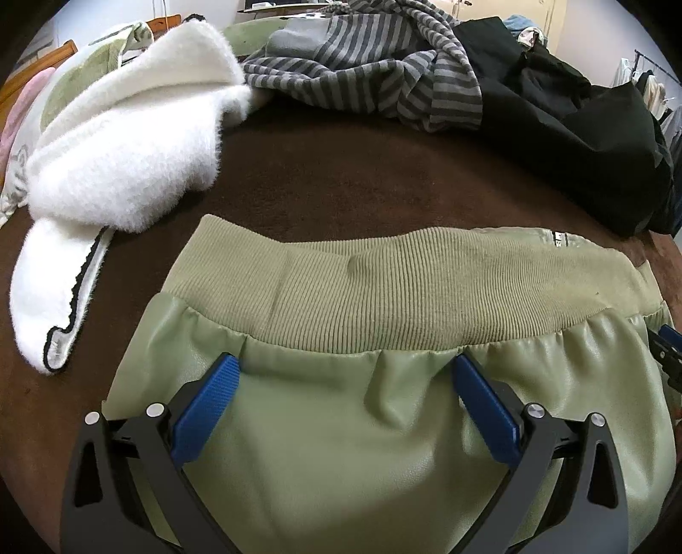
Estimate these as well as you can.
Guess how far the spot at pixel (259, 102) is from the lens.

About 24.3 centimeters

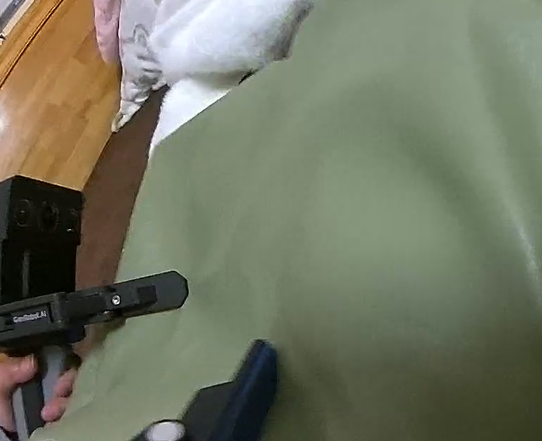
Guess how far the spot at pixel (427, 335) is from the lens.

About 7.7 centimeters

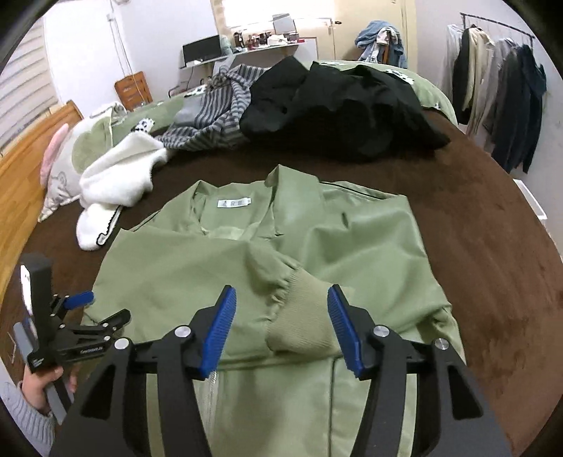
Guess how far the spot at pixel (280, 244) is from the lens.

About 27.4 centimeters

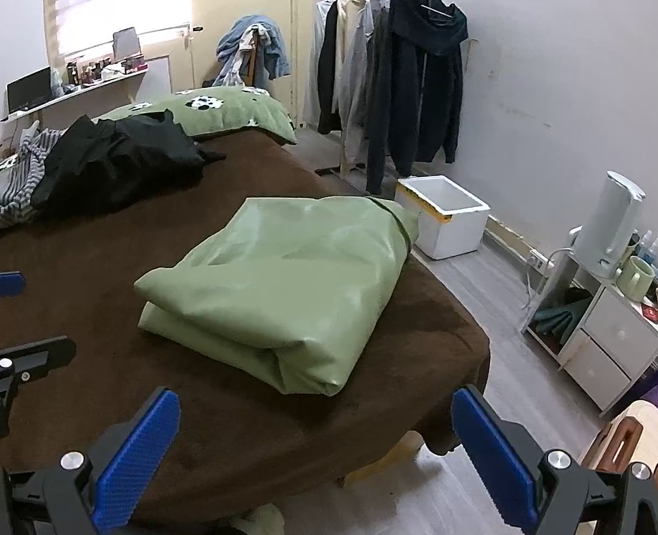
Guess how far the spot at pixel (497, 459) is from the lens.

About 7.6 centimeters

